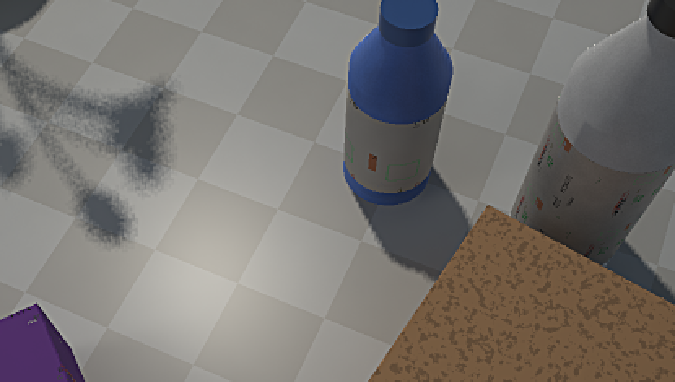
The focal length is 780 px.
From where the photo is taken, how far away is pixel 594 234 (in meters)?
0.445

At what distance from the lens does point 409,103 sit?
0.439m

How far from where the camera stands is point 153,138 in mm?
550

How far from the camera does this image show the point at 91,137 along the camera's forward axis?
1.804ft

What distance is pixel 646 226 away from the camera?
20.50 inches

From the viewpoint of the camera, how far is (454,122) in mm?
564

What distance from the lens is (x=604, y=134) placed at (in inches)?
14.95
